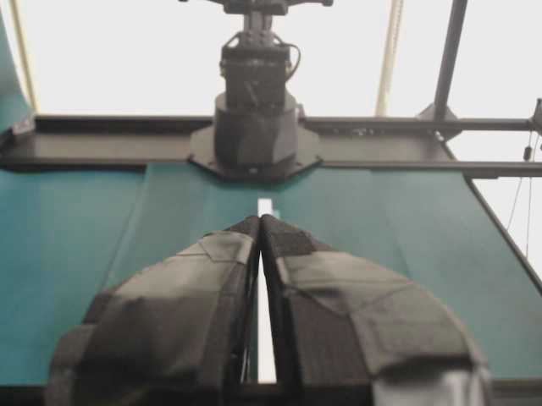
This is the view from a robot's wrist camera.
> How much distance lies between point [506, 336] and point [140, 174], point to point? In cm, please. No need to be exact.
48 centimetres.
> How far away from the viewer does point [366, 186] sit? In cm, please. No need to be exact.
70 centimetres.
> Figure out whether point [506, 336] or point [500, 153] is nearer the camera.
Point [506, 336].
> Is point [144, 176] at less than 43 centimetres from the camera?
No.
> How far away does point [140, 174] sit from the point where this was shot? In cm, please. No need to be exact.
73 centimetres.
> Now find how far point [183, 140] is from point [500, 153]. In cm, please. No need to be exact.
55 centimetres.
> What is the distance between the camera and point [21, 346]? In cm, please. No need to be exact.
46 centimetres.
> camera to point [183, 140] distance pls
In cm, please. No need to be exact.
84 centimetres.
